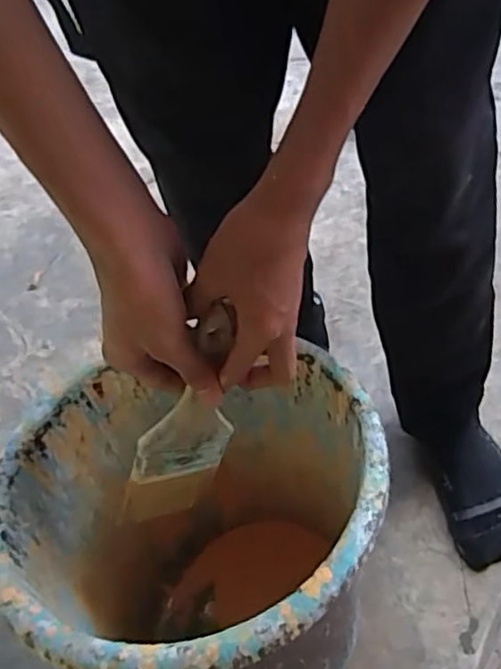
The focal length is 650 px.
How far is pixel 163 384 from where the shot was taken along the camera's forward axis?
0.476 meters

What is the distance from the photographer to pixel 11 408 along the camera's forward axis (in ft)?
3.281

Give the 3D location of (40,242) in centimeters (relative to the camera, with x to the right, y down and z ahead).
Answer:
(-36.7, -16.8, 126.6)

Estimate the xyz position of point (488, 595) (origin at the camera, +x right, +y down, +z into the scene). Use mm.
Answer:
(266, 290, 686)

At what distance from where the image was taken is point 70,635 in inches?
16.44

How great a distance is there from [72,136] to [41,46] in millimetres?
47

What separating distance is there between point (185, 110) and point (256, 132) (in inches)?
2.30

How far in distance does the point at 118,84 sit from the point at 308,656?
0.460 metres

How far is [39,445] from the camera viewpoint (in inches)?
21.47

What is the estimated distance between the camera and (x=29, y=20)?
14.26 inches

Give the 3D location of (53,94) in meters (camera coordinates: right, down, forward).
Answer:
(-0.101, -0.128, 0.368)

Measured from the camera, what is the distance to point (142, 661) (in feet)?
1.307

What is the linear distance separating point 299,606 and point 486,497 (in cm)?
40.2

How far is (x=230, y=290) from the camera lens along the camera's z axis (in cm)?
40.5

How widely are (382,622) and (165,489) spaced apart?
321mm

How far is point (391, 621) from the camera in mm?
688

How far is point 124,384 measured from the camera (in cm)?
59.3
